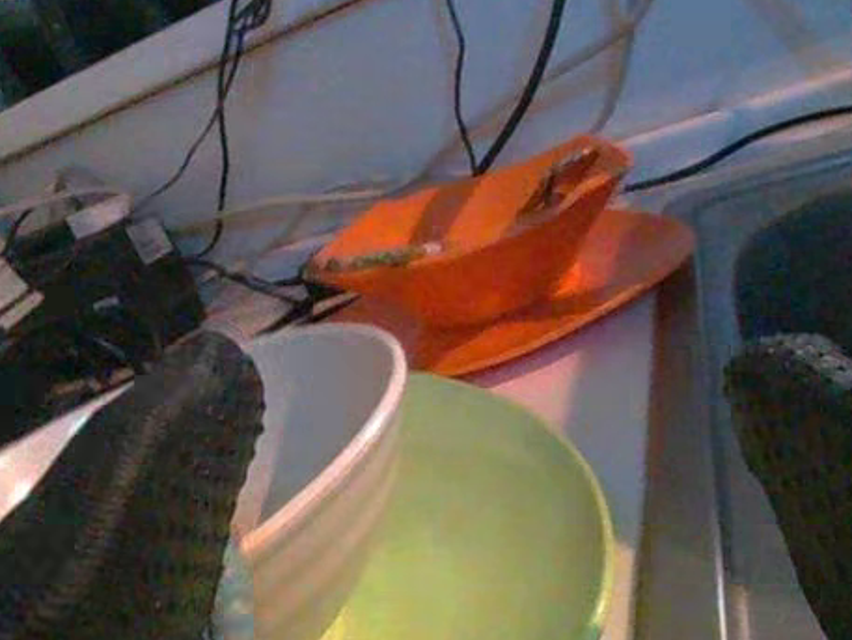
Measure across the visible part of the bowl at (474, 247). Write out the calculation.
True size ≈ 13.4 cm
Edges: (347, 290), (607, 204)
Apparent size = √((607 - 347)² + (290 - 204)²) = 274 px
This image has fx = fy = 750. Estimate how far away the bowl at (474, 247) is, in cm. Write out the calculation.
Depth = focal length × true size / apparent size = 750 × 13.4 / 274 = 36.7 cm
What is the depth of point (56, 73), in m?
0.709
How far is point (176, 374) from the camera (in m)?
0.084
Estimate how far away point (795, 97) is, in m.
0.488
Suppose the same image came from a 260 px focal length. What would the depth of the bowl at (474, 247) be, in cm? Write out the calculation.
Depth = focal length × true size / apparent size = 260 × 13.4 / 274 = 12.7 cm
